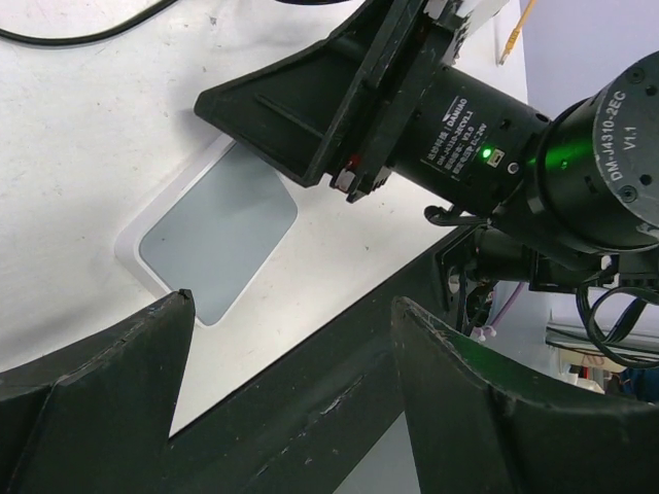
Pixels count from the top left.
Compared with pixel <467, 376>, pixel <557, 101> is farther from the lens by 24.8 in.
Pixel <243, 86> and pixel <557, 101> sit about 25.6 in from each other.
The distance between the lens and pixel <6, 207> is 7.3 in.
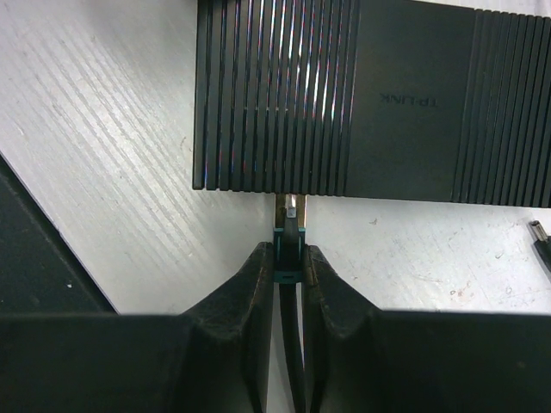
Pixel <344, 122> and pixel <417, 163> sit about 1.1 in from each other.
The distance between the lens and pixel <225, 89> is 4.7 in.
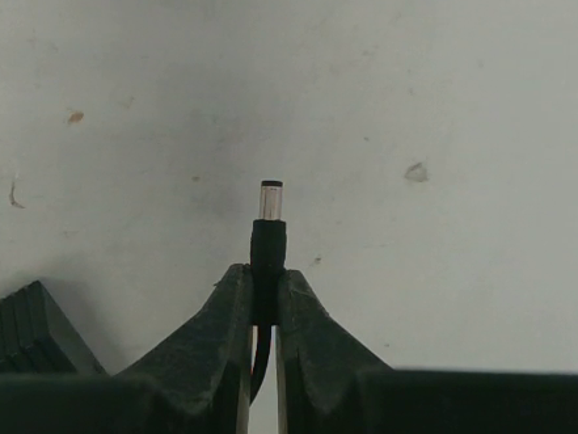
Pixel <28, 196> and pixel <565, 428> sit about 6.4 in from each other.
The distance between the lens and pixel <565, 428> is 1.3 in.
